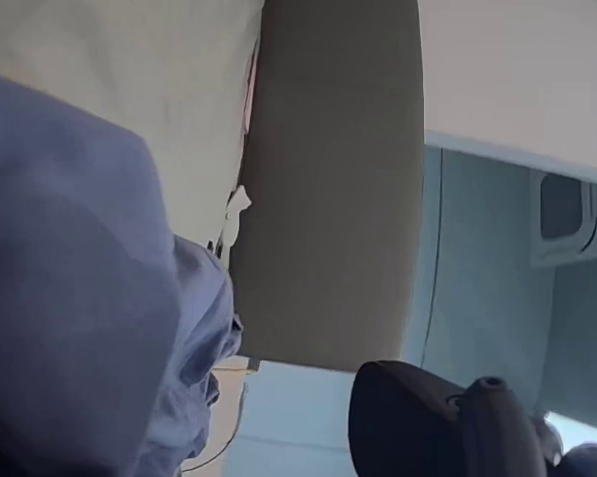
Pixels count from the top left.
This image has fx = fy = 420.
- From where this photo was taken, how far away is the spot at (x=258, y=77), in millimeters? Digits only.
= 1092
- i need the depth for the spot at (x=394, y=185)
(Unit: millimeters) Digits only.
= 1105
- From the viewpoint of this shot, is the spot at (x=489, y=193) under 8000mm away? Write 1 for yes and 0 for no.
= 1
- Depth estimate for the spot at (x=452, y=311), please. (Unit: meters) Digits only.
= 4.866
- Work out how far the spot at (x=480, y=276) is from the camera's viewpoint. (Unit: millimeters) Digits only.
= 4958
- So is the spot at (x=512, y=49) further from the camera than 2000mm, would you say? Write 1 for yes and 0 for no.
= 0
